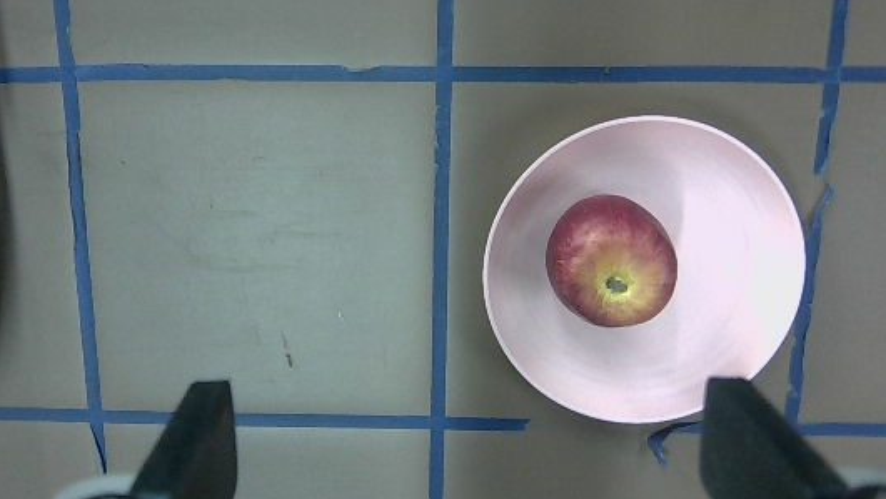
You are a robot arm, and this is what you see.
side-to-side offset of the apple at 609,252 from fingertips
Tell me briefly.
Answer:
Something like 93 mm to the right.
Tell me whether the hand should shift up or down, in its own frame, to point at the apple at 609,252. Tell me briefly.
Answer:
Move the gripper down.
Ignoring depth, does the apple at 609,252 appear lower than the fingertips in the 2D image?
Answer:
No.
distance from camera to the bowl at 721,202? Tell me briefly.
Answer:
The depth is 492 mm.
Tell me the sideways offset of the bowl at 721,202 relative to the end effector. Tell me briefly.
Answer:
About 177 mm to the right, I think.
